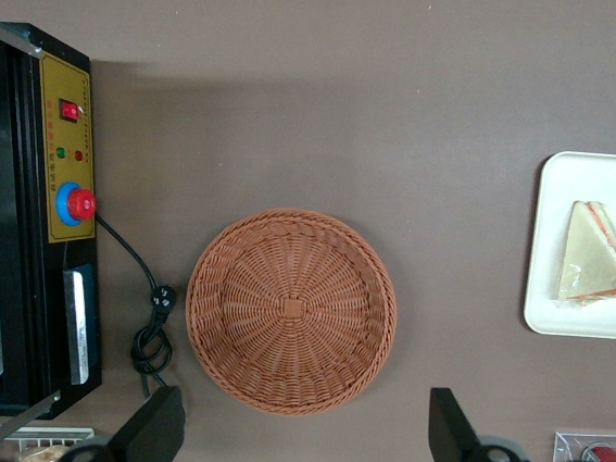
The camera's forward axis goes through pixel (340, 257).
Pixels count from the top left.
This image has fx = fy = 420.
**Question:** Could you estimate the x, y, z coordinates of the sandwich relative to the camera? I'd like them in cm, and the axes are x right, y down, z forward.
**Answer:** [33.8, 1.3, 54.6]

